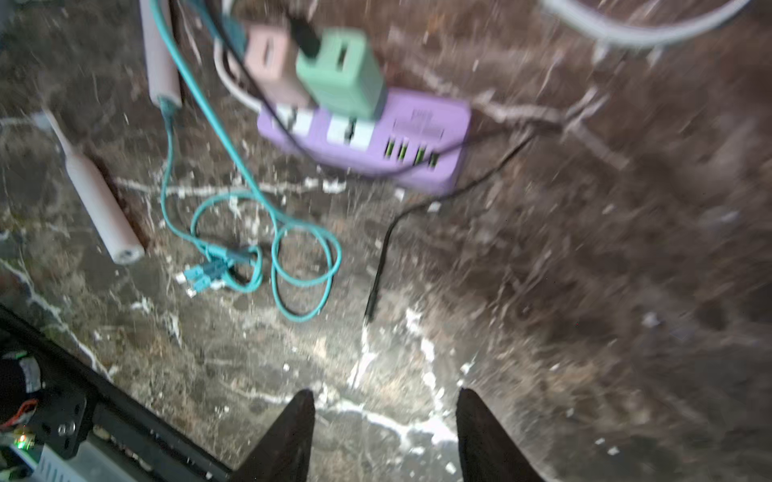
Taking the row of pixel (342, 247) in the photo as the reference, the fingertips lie below it.
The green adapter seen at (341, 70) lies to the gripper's left.
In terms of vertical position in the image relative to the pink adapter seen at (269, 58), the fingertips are further down.
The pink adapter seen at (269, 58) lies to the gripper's left.
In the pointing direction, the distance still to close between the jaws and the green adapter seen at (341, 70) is 110 mm.
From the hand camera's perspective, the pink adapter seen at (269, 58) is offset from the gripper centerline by 110 mm up.
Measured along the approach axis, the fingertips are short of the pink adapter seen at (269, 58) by 125 mm.
